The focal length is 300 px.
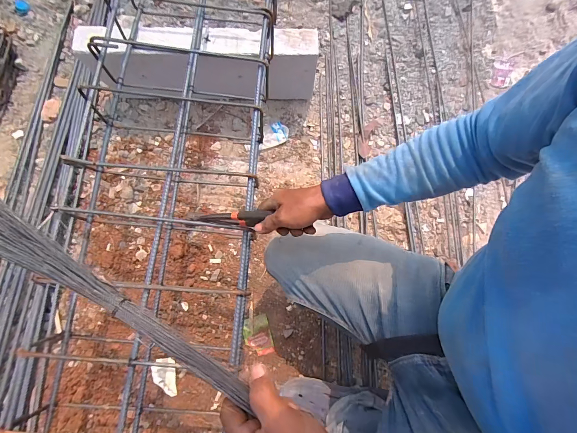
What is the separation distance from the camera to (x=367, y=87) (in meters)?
0.94

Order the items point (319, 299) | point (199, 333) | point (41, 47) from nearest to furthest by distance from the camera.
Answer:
point (319, 299) → point (199, 333) → point (41, 47)

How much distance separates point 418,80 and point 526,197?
0.85m

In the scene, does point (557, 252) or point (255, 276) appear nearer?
point (557, 252)

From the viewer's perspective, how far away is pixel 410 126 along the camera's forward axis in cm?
89.8

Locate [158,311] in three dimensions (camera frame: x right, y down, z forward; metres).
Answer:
(-0.321, 0.236, 0.750)

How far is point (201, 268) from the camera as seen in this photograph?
782mm

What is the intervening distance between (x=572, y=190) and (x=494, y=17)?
3.782 feet

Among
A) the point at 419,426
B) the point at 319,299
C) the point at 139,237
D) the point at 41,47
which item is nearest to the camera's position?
the point at 419,426

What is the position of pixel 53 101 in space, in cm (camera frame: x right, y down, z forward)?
(-70.5, -34.6, 90.9)

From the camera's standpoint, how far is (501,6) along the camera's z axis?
101.3 cm

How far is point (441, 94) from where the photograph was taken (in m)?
0.94

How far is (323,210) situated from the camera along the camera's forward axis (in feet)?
1.38

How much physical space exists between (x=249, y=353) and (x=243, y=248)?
1.082 feet

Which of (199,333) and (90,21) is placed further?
(90,21)

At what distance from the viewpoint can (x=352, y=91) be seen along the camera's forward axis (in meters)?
0.93

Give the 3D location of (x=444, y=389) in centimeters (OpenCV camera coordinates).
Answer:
(19.9, 22.0, 38.6)

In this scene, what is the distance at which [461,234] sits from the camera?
81.9 cm

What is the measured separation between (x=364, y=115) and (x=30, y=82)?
1045 mm

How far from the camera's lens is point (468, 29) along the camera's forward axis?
0.99 m

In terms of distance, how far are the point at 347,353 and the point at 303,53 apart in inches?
29.28

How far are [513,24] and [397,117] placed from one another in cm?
54.2

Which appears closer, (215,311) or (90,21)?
(215,311)
